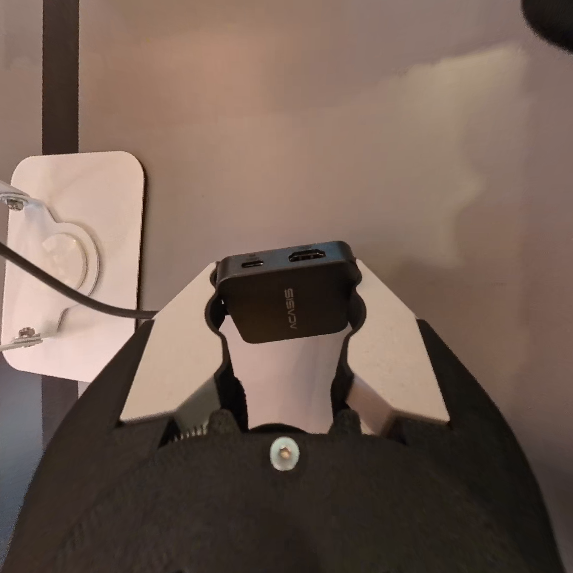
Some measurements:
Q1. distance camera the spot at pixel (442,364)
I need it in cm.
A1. 7.2

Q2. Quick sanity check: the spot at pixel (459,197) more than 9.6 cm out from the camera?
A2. yes

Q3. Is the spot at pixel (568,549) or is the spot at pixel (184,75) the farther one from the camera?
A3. spot at pixel (184,75)

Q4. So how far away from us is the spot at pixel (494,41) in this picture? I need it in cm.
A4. 17.5

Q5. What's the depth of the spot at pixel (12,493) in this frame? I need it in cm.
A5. 26.1

